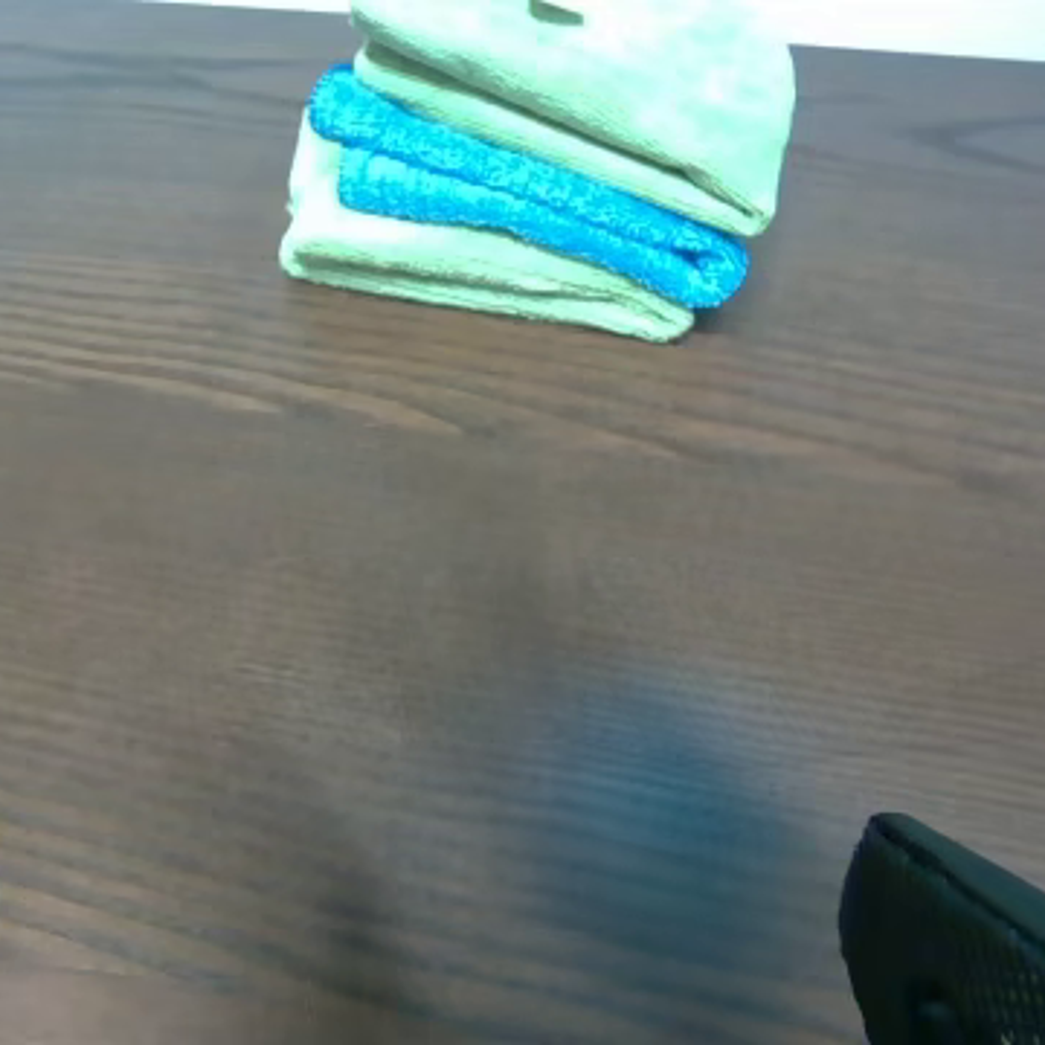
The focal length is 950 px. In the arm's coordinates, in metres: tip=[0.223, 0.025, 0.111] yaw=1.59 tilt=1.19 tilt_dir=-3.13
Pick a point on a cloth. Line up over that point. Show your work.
Cloth: at (640, 91)
Spot straight below the gripper: below the picture
Error right in the picture: about 0.076 m
Error up in the picture: about 0.270 m
Picture right, in the arm's axes = (cos(yaw), sin(yaw)) = (cos(1.59), sin(1.59)) = (-0.019, 1.000)
Picture up, in the arm's axes = (-sin(yaw), cos(yaw)) = (-1.000, -0.019)
Move = error right * picture right + error up * picture up = 0.076 * (-0.019, 1.000) + 0.270 * (-1.000, -0.019) = (-0.271, 0.071) m
Goal = tip + move = (0.223, 0.025) + (-0.271, 0.071) = (-0.048, 0.096) m
Length of the move = sqrt((-0.271)^2 + 0.071^2) = 0.280 m
Lined up already (within 0.02 m)? 0.280 >= 0.02, so no
